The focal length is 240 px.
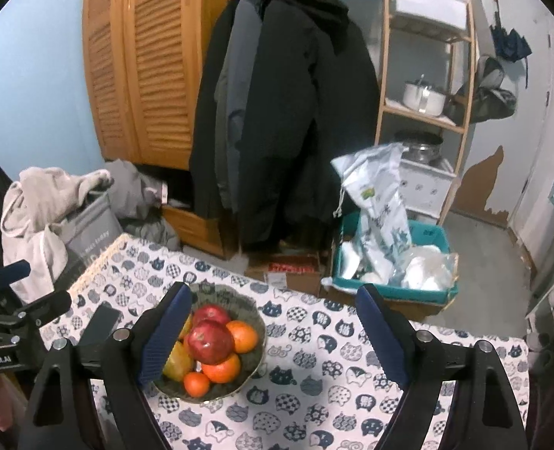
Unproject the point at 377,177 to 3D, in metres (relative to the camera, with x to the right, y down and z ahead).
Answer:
(0.251, -0.119, 0.556)

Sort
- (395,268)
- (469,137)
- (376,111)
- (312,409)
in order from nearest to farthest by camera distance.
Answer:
(312,409) → (395,268) → (376,111) → (469,137)

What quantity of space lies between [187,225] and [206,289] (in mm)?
565

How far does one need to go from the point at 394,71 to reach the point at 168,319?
1052mm

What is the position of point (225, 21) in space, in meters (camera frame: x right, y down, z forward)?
(-0.139, -0.560, 0.469)

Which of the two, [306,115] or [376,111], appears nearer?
[306,115]

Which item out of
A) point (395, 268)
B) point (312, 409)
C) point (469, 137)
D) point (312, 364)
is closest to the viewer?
point (312, 409)

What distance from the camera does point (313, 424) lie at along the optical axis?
0.278 metres

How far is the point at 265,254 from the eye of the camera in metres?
0.954

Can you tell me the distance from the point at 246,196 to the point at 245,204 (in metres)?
0.022

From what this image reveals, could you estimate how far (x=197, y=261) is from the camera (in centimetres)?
54.7

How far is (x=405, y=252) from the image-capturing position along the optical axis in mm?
559

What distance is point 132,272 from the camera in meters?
0.517

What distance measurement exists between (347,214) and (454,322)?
0.720 m

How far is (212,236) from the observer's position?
957mm

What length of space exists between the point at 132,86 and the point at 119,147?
33.8cm

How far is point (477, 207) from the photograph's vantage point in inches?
50.36

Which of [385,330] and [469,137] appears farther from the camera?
[469,137]

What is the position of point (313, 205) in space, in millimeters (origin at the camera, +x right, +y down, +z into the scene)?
(104, -57, 674)

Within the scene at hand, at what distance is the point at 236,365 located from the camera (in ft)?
1.108

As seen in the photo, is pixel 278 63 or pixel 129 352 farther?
pixel 278 63

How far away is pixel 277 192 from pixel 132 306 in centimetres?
46.8

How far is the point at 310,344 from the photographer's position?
15.16 inches
